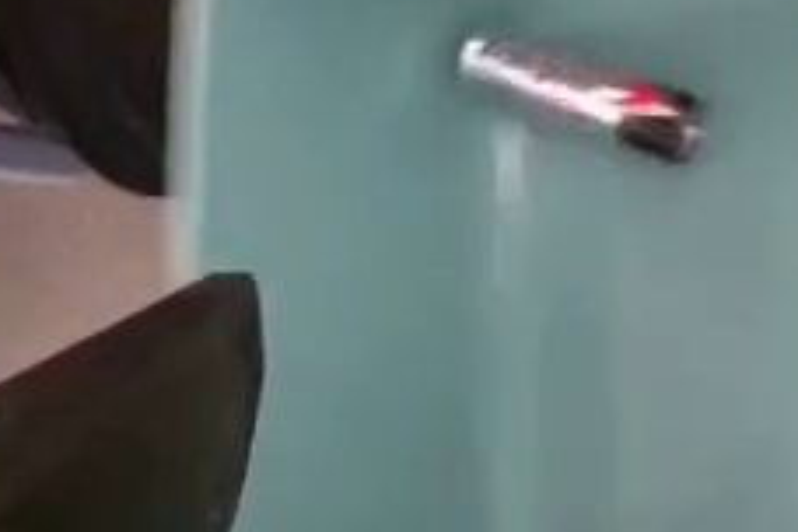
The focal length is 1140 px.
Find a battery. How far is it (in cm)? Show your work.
Pixel: (638, 110)
Edges: (461, 54), (700, 134)
Apparent span = sqrt((700 - 461)^2 + (134 - 54)^2) = 252 px
Actual span ≈ 5.5 cm
Distance = focal length * actual span / apparent span = 1140 * 5.5 / 252 = 24.9 cm
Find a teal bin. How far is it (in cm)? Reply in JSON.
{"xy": [645, 523], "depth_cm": 23.5}
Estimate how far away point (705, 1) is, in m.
0.235
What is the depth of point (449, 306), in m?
0.242
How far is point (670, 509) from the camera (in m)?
0.232
